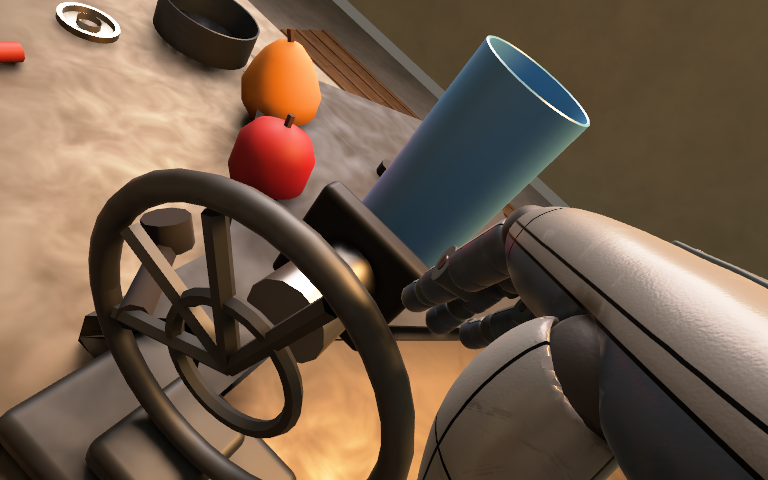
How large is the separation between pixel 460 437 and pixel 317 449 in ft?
1.210

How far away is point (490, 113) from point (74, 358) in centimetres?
37.1

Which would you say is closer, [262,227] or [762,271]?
[262,227]

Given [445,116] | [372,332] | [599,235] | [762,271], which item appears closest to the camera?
[599,235]

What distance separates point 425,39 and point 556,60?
1072 mm

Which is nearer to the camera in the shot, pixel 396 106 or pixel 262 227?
pixel 262 227

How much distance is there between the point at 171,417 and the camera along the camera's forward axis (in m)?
0.297

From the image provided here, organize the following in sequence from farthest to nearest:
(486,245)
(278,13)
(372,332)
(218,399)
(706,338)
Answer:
1. (278,13)
2. (218,399)
3. (372,332)
4. (486,245)
5. (706,338)

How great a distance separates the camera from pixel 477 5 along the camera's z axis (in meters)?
3.492

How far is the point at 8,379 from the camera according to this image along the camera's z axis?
31.9cm

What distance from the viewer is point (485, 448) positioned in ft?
0.258

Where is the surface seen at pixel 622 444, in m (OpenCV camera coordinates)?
(0.033, 0.029, 0.063)

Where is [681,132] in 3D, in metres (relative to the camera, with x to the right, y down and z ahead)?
(2.101, -0.759, 3.193)

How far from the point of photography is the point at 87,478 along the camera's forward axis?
0.288 m

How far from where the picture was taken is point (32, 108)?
0.473 m

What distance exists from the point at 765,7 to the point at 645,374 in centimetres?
382.3

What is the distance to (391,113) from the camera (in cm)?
86.7

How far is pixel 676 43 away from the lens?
3.022 meters

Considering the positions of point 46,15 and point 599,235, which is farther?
point 46,15

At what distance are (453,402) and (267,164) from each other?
0.452m

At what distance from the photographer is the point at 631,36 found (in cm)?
312.0

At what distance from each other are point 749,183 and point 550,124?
12.108ft

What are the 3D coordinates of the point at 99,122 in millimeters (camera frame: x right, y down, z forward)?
(-321, -133, 511)
